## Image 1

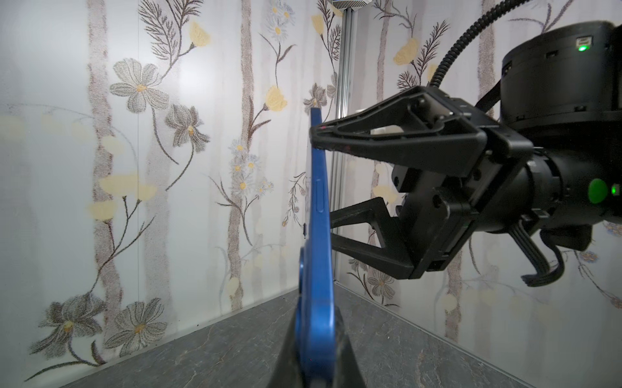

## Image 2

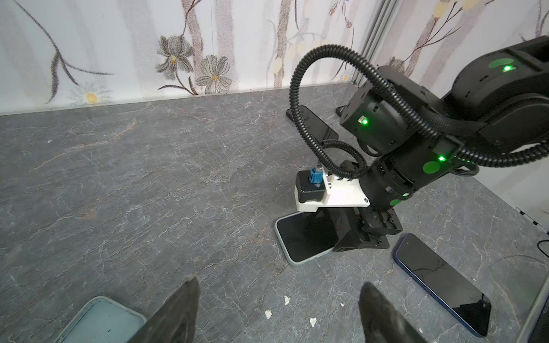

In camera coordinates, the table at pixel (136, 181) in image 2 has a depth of 14 in.
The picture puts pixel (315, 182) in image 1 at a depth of 4 in.
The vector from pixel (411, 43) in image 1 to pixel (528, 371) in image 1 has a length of 33 in.
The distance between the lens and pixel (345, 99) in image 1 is 33 in.
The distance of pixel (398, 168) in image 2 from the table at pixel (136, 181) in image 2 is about 16 in.
